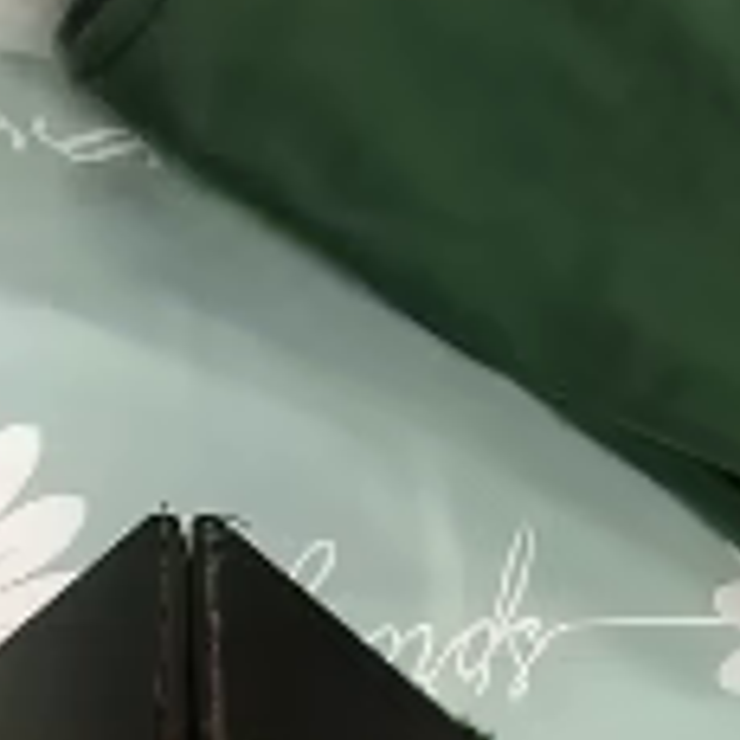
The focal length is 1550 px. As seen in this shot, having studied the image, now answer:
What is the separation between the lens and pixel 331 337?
39.0 cm

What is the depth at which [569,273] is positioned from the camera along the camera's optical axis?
15.94 inches

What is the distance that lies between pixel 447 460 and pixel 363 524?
0.032 metres

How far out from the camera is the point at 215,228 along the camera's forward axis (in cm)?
37.3

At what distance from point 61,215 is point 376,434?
10.0 centimetres

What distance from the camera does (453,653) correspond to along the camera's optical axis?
403 millimetres

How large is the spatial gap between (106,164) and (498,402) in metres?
0.128

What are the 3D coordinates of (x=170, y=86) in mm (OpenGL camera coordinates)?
(-46, 66, -357)

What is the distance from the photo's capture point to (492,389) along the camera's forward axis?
419 millimetres

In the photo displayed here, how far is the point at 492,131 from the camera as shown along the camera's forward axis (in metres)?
0.387

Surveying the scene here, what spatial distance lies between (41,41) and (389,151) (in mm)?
88

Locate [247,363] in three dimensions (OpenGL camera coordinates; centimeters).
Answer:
(-3.0, 0.2, -37.5)

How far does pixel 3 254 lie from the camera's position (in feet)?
1.115

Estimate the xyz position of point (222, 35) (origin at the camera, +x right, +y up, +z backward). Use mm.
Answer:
(-34, 77, -353)

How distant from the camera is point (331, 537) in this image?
0.384 metres

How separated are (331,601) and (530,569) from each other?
0.210ft

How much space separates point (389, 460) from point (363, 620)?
0.041 m

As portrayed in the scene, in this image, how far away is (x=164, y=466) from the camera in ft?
1.176
